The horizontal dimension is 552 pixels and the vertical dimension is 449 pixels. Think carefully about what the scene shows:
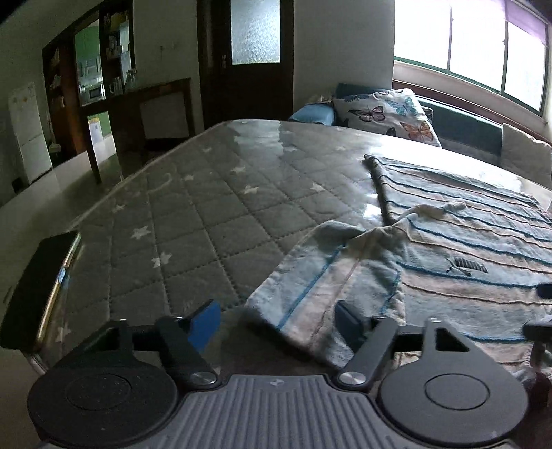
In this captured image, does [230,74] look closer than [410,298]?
No

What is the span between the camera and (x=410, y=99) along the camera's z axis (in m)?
1.393

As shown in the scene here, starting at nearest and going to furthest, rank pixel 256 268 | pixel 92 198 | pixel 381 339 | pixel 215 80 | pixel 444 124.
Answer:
1. pixel 381 339
2. pixel 256 268
3. pixel 444 124
4. pixel 92 198
5. pixel 215 80

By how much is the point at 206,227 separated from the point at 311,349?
0.175m

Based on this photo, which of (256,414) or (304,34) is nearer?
(256,414)

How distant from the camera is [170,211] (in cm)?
30.1

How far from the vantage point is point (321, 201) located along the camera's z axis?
31.4 cm

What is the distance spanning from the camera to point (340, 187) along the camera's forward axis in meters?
0.345

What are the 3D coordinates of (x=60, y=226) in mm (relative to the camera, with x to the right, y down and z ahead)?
(-1814, -118, 1537)

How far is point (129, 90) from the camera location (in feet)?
5.766

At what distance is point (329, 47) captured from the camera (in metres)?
1.573

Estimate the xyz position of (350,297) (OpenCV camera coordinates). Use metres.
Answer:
(0.054, 0.044, 0.192)

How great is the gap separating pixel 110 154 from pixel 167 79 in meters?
1.414

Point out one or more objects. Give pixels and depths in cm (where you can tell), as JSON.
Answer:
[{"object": "white fridge", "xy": [29, 131]}, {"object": "blue pillow", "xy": [312, 114], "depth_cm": 130.1}, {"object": "grey star-quilted mattress", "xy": [206, 207], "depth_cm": 30.8}, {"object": "butterfly pillow", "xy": [386, 114], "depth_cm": 137.7}, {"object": "dark phone", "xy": [41, 286]}]

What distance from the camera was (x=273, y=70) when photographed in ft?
6.349

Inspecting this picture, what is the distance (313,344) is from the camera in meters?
0.164

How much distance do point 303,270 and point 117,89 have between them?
2.594 m

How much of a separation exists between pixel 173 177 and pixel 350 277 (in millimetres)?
319
